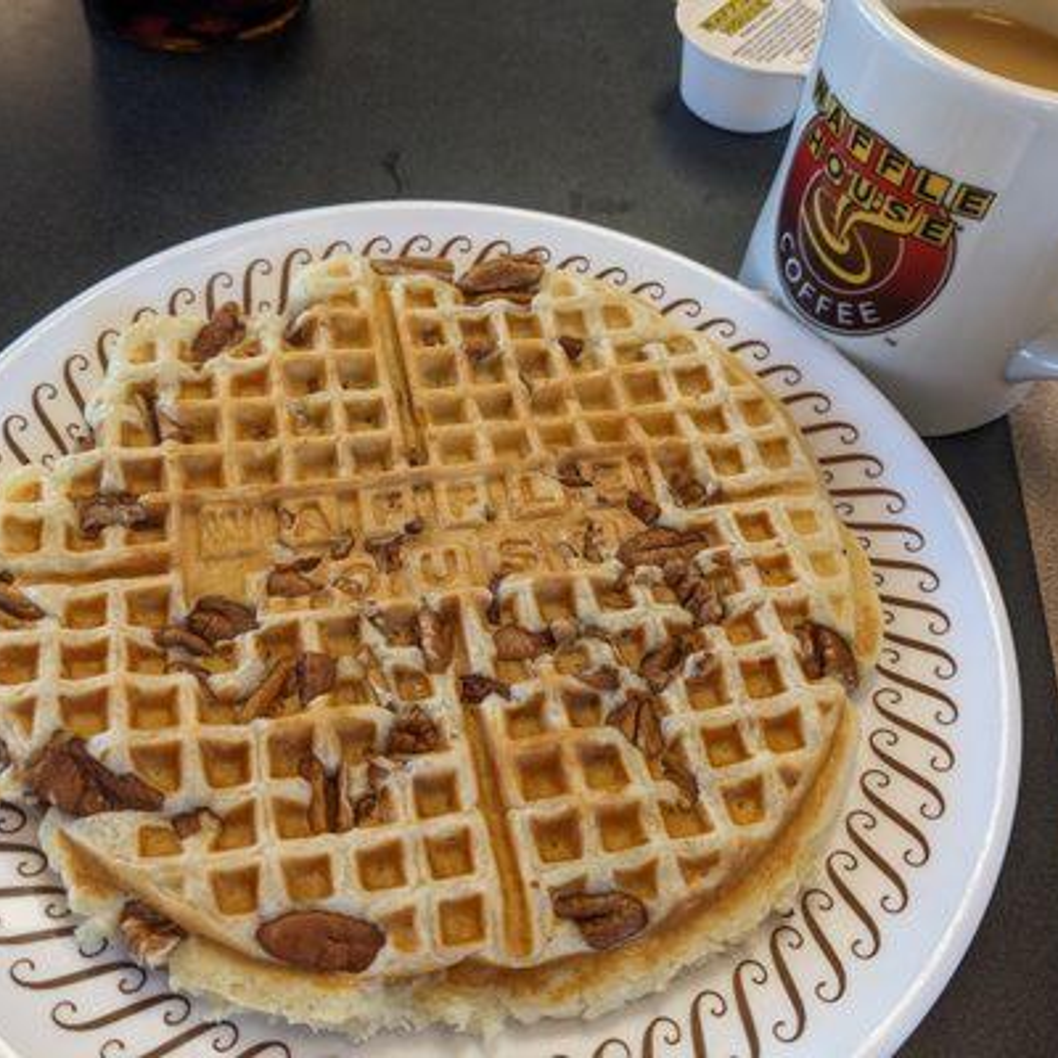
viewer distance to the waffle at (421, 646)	350 mm.
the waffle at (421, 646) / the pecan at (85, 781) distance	71 mm.
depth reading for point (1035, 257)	364 mm.
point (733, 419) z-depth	390 mm.
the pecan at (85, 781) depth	325 mm.
